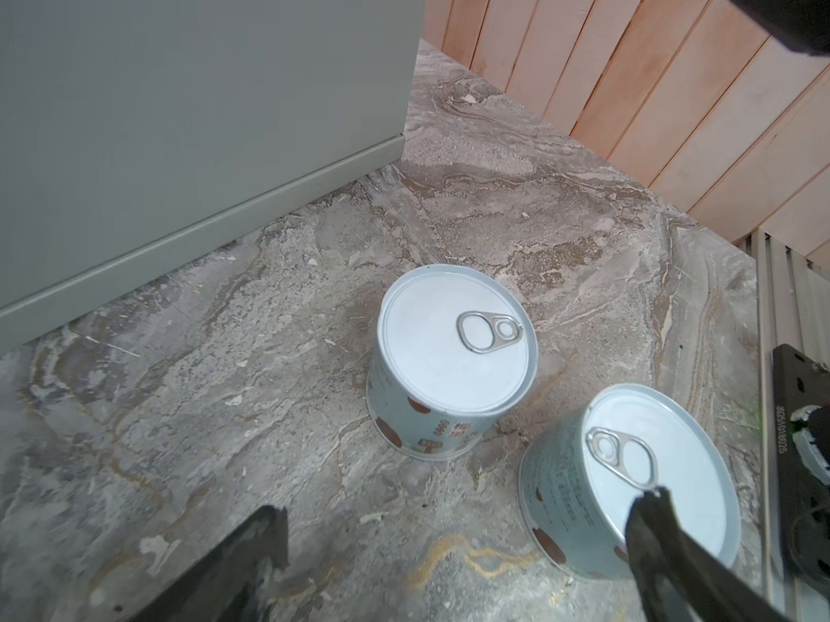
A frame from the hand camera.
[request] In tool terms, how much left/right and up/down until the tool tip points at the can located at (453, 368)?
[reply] To line the gripper up with the can located at (453, 368), it should move 0.2 centimetres right and 0.4 centimetres up.
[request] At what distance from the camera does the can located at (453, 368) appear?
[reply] Looking through the camera, the can located at (453, 368) is about 14.8 centimetres away.
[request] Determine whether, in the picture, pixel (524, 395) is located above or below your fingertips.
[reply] Pixel (524, 395) appears above the fingertips in the picture.
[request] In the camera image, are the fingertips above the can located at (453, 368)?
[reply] No.
